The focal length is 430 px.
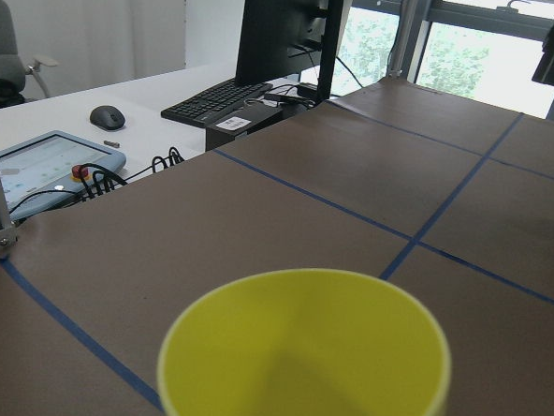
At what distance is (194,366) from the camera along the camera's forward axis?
133 millimetres

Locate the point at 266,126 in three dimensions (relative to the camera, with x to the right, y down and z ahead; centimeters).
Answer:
(-2.6, -19.8, 104.8)

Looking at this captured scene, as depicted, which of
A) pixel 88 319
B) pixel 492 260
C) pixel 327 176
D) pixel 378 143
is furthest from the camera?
pixel 378 143

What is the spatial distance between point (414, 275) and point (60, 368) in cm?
40.7

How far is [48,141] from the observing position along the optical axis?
0.90 metres

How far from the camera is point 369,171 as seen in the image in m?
0.78

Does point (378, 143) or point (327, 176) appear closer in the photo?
point (327, 176)

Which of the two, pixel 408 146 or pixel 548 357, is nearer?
pixel 548 357

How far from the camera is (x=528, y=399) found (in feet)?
1.36

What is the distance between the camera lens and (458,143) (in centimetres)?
93.5

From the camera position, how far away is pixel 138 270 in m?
0.51

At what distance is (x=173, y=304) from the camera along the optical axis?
47.1cm

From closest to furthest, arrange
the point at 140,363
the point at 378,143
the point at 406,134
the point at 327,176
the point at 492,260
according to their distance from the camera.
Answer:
the point at 140,363 < the point at 492,260 < the point at 327,176 < the point at 378,143 < the point at 406,134

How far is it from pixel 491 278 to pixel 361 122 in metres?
0.52

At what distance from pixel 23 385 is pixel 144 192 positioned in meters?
0.33

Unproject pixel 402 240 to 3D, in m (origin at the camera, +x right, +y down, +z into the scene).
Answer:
(0.177, 0.046, 0.615)

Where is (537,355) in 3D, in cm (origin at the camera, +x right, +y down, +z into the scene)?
(27.6, 15.6, 46.3)

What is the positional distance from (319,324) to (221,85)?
49.99 inches

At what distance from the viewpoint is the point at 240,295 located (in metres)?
0.15

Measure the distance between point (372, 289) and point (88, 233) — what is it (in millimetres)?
496

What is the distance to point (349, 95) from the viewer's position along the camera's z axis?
3.744ft

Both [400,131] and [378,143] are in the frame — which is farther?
[400,131]

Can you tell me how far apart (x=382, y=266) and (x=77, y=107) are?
0.94 m
